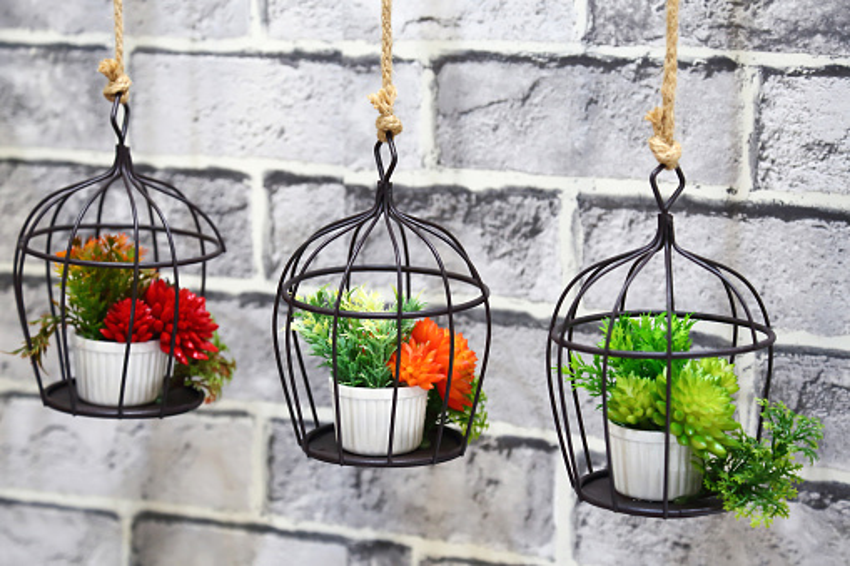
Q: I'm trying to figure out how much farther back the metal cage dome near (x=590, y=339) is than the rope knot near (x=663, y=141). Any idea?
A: Approximately 20.0 centimetres
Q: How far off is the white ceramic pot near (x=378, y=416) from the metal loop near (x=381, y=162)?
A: Approximately 17.3 centimetres
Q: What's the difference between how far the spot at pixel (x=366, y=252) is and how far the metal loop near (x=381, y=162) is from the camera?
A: Approximately 17.0 centimetres
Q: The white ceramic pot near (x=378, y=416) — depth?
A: Approximately 93.6 centimetres
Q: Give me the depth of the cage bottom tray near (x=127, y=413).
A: Approximately 100.5 centimetres
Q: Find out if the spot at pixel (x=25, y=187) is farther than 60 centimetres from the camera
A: Yep
